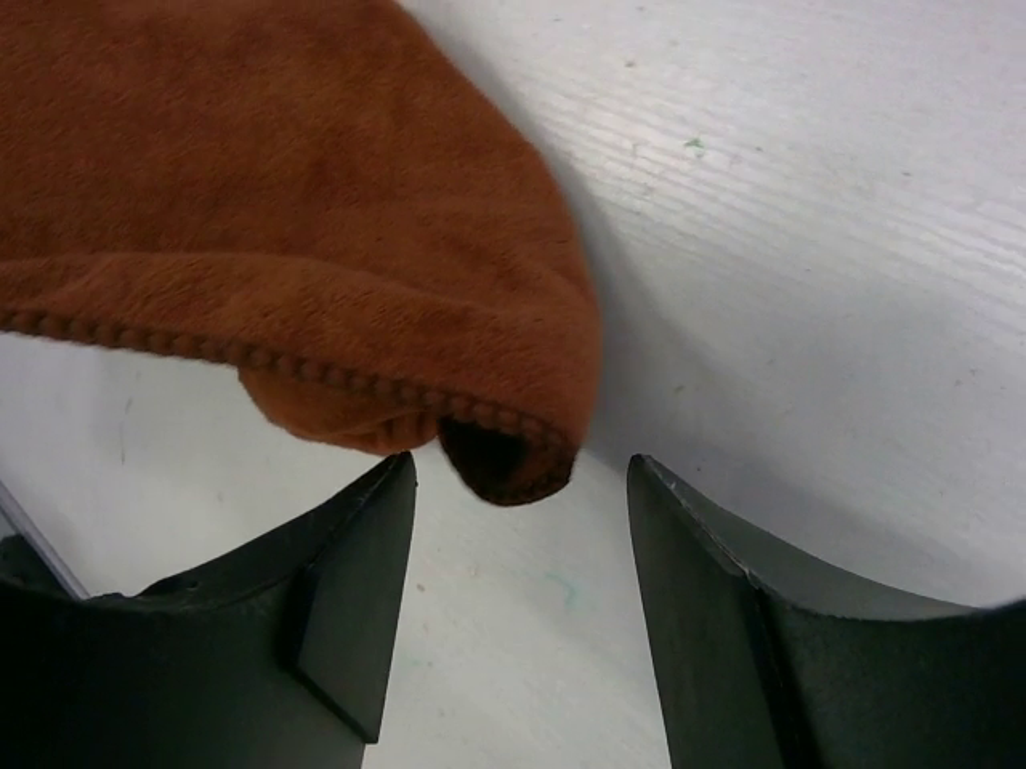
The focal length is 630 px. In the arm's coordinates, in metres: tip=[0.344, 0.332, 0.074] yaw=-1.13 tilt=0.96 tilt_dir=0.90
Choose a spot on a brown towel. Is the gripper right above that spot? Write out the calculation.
Brown towel: pixel (268, 188)
Going straight down, the gripper lands at: (623, 443)
Offset right in the image ≈ -0.075 m
Offset up in the image ≈ 0.074 m
Image right, in the arm's axes = (cos(yaw), sin(yaw)) = (cos(-1.13), sin(-1.13)) = (0.427, -0.904)
Image up, in the arm's axes = (-sin(yaw), cos(yaw)) = (0.904, 0.427)
Move = offset right · image right + offset up · image up = -0.075 · (0.427, -0.904) + 0.074 · (0.904, 0.427) = (0.035, 0.099) m
Target = tip + move = (0.344, 0.332) + (0.035, 0.099) = (0.379, 0.431) m
Length of the move = √(0.035² + 0.099²) = 0.105 m
Lined up (within 0.02 m)? 0.105 ≥ 0.02, so no
